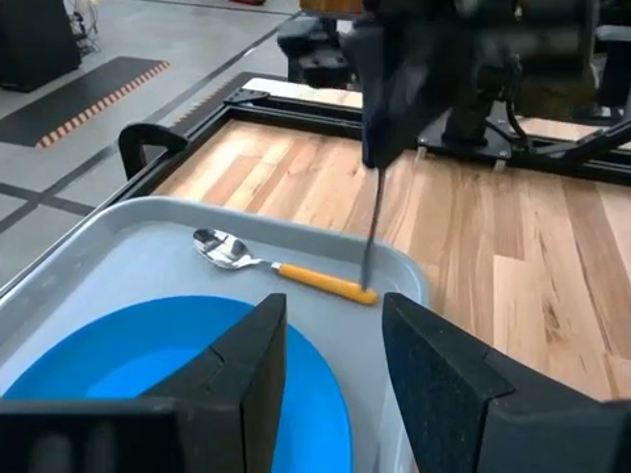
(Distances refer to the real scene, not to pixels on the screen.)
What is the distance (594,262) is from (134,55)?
394.0 cm

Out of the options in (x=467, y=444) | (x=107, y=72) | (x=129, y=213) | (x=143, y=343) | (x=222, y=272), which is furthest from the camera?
(x=107, y=72)

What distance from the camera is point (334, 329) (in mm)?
380

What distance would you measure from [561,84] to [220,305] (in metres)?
0.303

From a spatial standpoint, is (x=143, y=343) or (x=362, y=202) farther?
(x=362, y=202)

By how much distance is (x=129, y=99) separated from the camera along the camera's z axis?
9.498 feet

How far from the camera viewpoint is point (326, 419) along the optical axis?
0.306m

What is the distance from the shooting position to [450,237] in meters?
0.488

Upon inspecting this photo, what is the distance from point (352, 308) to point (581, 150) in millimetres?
409

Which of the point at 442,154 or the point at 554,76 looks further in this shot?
the point at 442,154

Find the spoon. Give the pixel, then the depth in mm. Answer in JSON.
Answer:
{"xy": [272, 267], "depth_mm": 432}

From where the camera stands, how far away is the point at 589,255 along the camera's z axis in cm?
47.3

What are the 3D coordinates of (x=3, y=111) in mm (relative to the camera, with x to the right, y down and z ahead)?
(-2050, -824, 2701)

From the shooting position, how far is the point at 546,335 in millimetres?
385

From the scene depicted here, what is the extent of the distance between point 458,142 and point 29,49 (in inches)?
131.12

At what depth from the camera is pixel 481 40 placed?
0.236 metres

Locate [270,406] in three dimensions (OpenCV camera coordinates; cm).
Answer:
(-0.9, 3.2, 7.9)

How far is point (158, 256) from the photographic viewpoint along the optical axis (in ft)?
1.450
